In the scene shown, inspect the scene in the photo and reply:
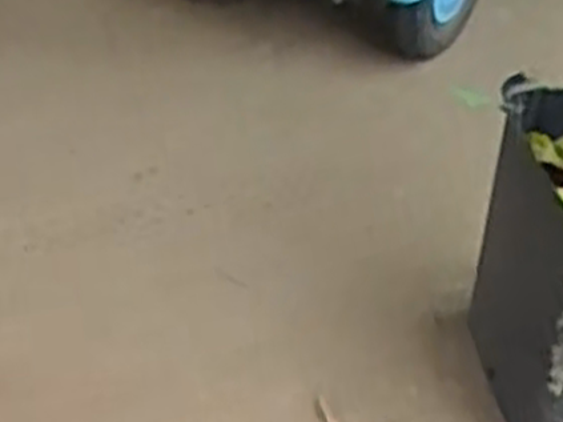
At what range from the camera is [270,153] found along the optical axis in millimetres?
2129

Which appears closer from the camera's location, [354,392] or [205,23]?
[354,392]

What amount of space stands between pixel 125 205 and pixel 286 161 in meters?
0.367

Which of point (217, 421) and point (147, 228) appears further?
point (147, 228)

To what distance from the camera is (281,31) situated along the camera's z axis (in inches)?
93.39

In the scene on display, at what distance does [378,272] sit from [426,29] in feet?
2.291

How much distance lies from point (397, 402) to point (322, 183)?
58.5 centimetres

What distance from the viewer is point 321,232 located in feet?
6.284

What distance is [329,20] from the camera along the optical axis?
7.590 feet

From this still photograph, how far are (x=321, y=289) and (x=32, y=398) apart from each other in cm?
52.3

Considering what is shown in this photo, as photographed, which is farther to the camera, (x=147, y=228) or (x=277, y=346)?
(x=147, y=228)

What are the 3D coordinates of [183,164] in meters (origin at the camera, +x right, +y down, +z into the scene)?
(-0.188, -0.089, 2.015)

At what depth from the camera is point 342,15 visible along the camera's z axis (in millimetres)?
2301

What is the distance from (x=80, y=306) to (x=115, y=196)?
26.8 cm

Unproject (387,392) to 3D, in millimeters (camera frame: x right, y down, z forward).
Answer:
(158, 267, 1574)

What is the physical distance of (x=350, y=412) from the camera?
5.065 feet

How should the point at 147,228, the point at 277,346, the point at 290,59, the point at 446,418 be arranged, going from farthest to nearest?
1. the point at 290,59
2. the point at 147,228
3. the point at 277,346
4. the point at 446,418

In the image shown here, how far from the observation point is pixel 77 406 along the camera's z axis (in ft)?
5.087

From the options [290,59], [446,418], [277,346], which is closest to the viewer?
[446,418]

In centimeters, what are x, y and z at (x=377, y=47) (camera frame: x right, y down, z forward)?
(21.2, -36.2, 232.1)

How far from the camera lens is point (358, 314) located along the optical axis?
1.740 metres

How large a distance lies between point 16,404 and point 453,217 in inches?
31.91

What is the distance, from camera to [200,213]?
191.3 centimetres
